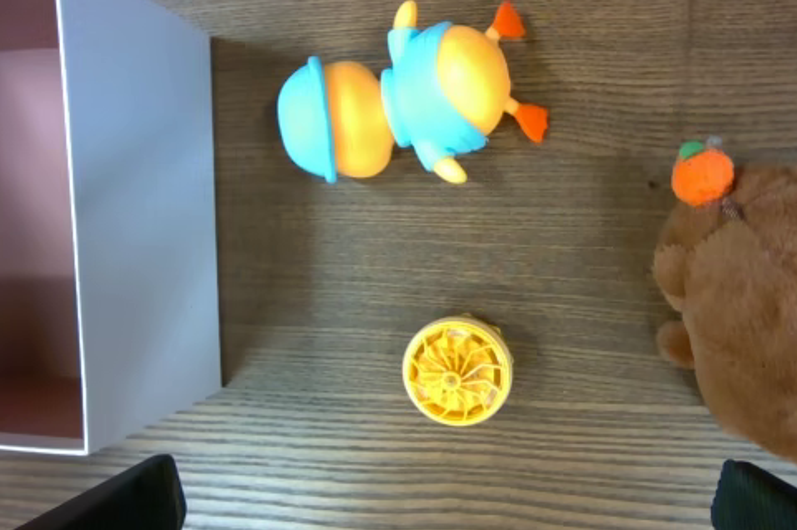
The separation between the fingertips and the yellow disc near (459, 360) measures 15.4 cm.
